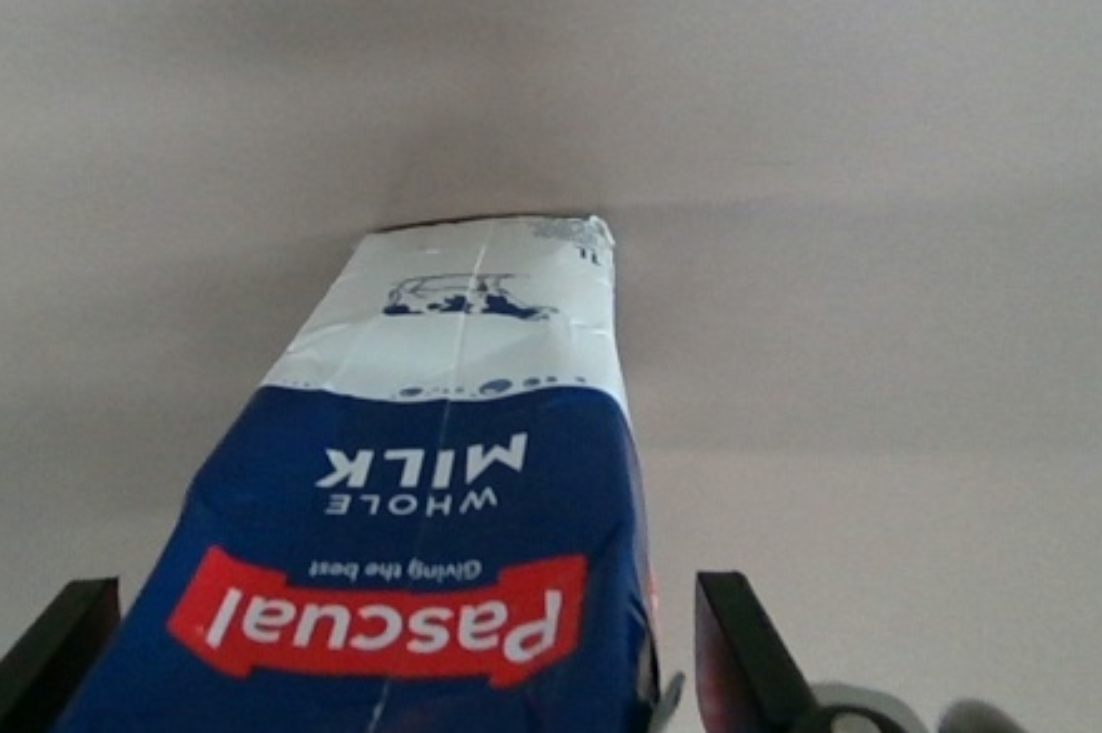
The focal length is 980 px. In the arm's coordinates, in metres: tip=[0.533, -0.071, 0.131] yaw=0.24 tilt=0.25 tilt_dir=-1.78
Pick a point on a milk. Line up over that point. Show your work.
Milk: at (417, 488)
Spot straight below the gripper: (481, 283)
Offset right in the image ≈ 0.002 m
Offset up in the image ≈ 0.019 m (as if seen from straight overhead; perspective puts the point's pixel below the landing spot)
Image right, in the arm's axes = (cos(yaw), sin(yaw)) = (cos(0.24), sin(0.24)) = (0.971, 0.238)
Image up, in the arm's axes = (-sin(yaw), cos(yaw)) = (-0.238, 0.971)
Move = offset right × image right + offset up × image up = 0.002 × (0.971, 0.238) + 0.019 × (-0.238, 0.971) = (-0.003, 0.019) m
Goal = tip + move = (0.533, -0.071) + (-0.003, 0.019) = (0.530, -0.052) m
Distance to move = √((-0.003)² + 0.019²) = 0.019 m
Lined up to begin with (within 0.02 m)? 0.019 < 0.02, so yes
